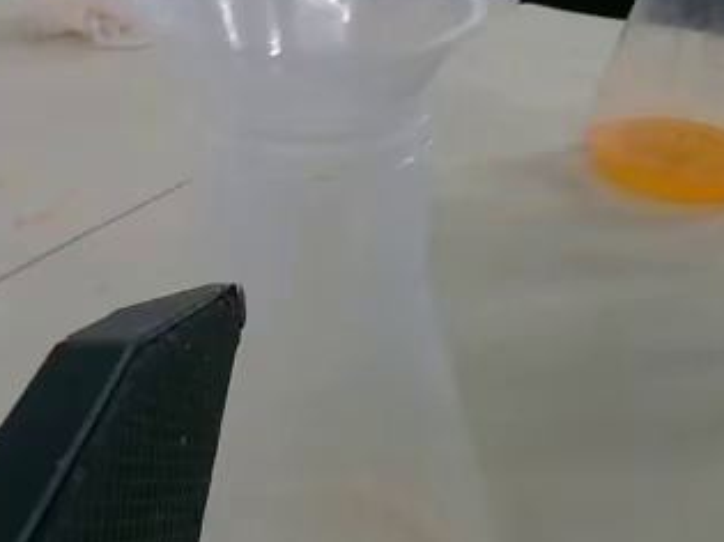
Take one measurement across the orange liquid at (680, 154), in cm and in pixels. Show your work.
Physical span ≈ 3.9 cm
Endpoints: (678, 201), (683, 121)
Span in pixels = sqrt((683 - 678)^2 + (201 - 121)^2) = 80 px
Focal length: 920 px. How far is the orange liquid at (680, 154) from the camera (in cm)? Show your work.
Depth = focal length * physical span / span in pixels = 920 * 3.9 / 80 = 44.9 cm
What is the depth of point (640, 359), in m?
0.310
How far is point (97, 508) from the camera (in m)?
0.064
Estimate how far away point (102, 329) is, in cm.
8.5
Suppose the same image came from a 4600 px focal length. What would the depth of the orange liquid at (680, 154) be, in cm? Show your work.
Depth = focal length * physical span / span in pixels = 4600 * 3.9 / 80 = 224.2 cm
